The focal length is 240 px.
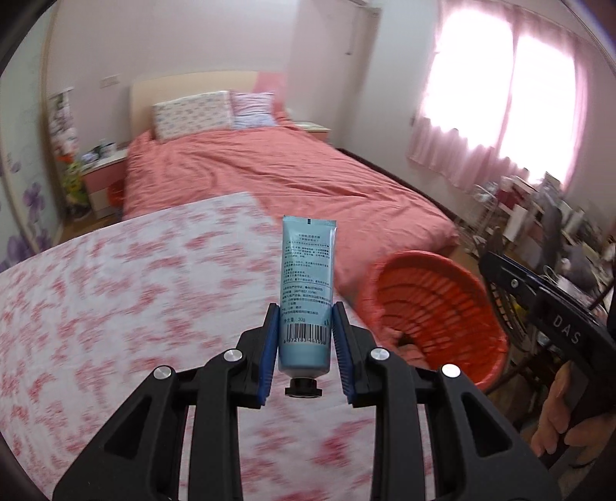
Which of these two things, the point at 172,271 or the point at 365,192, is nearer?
the point at 172,271

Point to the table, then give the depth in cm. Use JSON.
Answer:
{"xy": [116, 308], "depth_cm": 21.7}

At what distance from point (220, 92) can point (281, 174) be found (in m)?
1.204

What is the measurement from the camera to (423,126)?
6.687 feet

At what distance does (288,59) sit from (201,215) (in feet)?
7.958

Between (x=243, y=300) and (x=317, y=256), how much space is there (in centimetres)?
16.6

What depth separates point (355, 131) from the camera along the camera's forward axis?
9.236 feet

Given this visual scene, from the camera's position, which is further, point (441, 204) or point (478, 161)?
point (441, 204)

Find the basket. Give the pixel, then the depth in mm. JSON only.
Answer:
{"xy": [435, 308], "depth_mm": 449}

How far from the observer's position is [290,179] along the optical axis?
3.793ft

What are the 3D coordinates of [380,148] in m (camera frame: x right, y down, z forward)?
(0.910, -1.264, 2.624)

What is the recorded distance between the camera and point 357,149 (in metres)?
2.894

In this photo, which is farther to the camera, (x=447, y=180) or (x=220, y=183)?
(x=447, y=180)

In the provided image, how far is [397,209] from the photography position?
104.1 centimetres

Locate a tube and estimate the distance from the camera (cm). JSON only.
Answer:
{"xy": [308, 285], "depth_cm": 12.2}

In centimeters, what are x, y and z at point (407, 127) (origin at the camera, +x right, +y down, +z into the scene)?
(113.2, -139.7, 224.8)

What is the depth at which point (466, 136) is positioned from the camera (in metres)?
1.715

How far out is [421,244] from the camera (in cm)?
91.5

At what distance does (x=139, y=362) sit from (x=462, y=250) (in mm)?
2229

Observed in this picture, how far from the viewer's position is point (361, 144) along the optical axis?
2819mm
